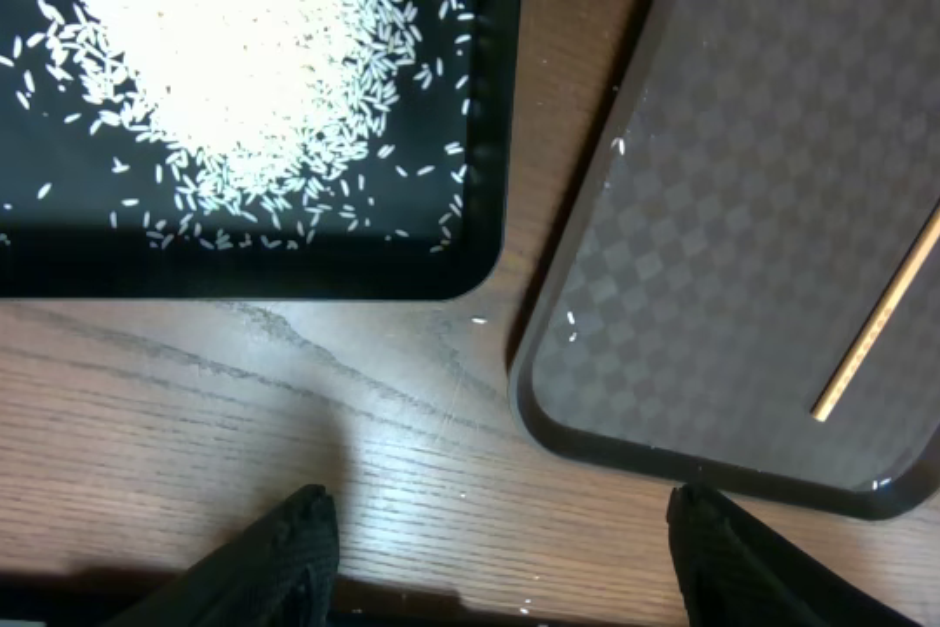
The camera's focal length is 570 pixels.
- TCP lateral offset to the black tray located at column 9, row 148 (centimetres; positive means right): -17.9
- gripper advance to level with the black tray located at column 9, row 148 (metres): 0.139
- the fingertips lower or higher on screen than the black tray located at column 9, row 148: lower
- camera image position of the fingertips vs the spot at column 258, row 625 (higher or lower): higher
